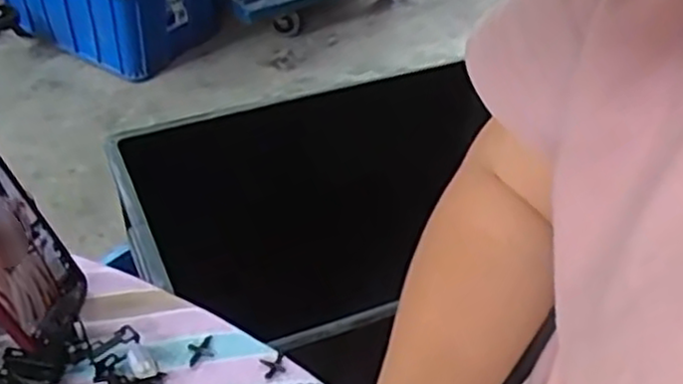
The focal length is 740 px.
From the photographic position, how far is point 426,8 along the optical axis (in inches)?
111.09

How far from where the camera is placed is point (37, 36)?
2.528 meters

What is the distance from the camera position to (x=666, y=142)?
226 millimetres

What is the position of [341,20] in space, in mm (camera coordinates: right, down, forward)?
(-3, -619, 2701)

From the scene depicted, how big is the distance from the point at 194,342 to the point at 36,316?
0.111 meters

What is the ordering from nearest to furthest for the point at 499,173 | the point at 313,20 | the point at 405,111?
the point at 499,173 < the point at 405,111 < the point at 313,20

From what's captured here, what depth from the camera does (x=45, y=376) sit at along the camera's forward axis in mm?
499

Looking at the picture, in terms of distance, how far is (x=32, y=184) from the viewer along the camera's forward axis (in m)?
1.988

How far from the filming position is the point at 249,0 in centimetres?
237.4

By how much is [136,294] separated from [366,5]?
2348 millimetres

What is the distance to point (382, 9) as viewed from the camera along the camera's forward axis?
2796 mm

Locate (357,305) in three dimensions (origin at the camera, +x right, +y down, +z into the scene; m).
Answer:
(0.035, 0.242, 1.571)

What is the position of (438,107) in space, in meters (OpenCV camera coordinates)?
(0.163, -0.142, 1.265)

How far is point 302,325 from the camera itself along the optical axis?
1.584 metres

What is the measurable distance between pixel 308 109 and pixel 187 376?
0.675 m

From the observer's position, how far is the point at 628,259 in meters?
0.233

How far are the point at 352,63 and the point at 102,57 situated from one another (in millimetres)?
840

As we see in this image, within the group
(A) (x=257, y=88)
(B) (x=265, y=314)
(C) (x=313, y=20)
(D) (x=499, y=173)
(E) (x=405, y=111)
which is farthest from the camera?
(C) (x=313, y=20)

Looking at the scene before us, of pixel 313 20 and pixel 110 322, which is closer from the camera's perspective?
pixel 110 322

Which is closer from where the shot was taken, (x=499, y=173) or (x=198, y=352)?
(x=499, y=173)

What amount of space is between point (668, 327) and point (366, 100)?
3.207 ft

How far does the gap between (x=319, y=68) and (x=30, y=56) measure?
0.973m

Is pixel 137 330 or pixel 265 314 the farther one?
pixel 265 314
